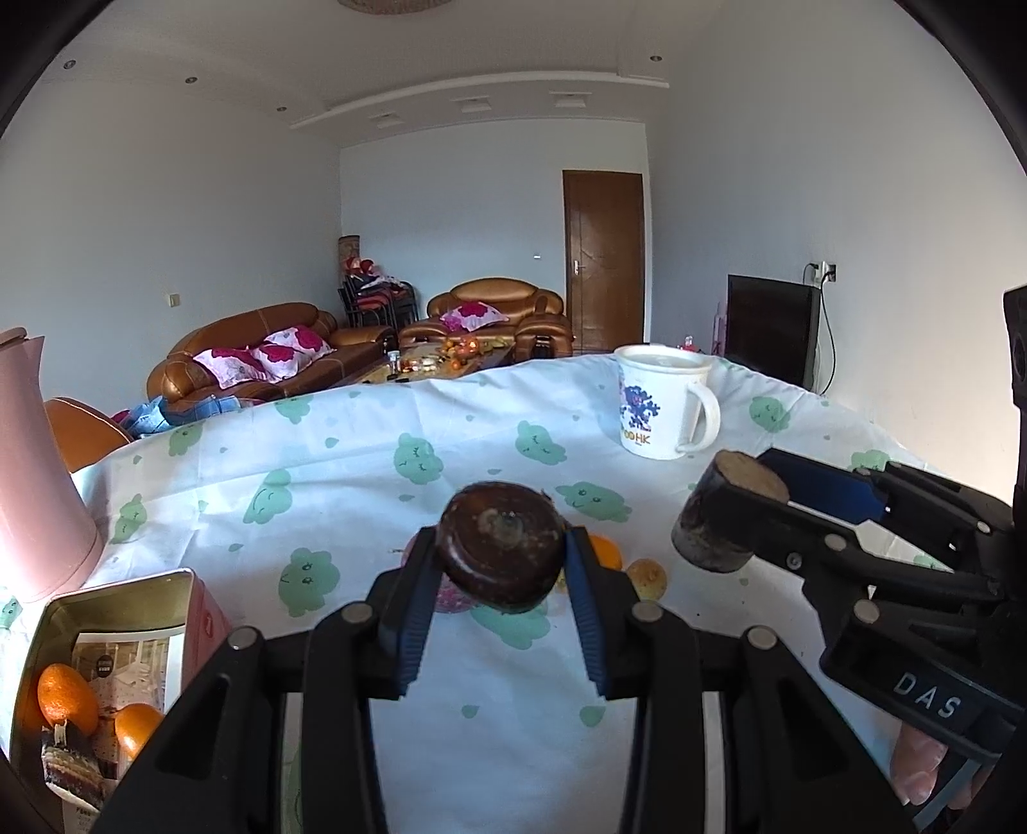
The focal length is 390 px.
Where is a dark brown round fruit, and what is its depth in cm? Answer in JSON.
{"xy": [500, 534], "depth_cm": 10.6}
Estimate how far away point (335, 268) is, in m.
3.901
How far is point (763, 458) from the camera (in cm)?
13.3
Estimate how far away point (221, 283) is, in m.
2.328
